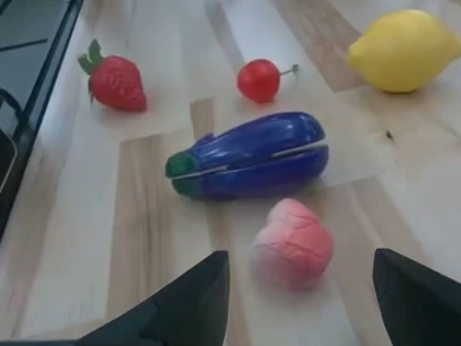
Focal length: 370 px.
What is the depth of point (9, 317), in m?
0.142
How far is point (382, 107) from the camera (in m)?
0.207
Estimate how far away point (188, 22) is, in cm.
32.4
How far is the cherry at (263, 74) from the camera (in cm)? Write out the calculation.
Physical size ≈ 2.3 cm
Opposite edges: (248, 62), (279, 87)
Size in pixels = √((279 − 248)² + (87 − 62)²) = 40 px
Depth = focal length × physical size ÷ size in pixels = 370 × 2.3 ÷ 40 = 21.3 cm
